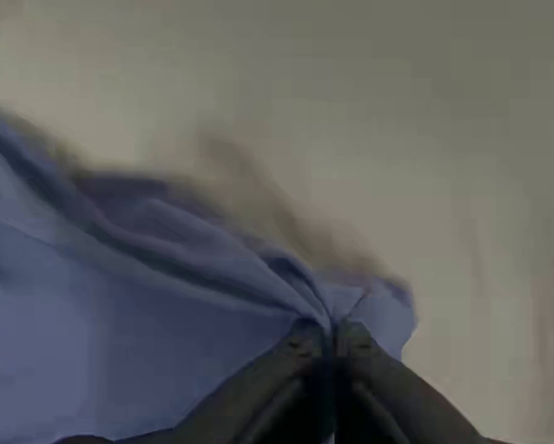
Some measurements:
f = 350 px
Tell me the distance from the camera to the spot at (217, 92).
About 0.265m

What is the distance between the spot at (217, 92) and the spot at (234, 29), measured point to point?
About 0.080m

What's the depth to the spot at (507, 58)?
About 0.358m

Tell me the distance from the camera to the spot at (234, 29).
About 0.293m

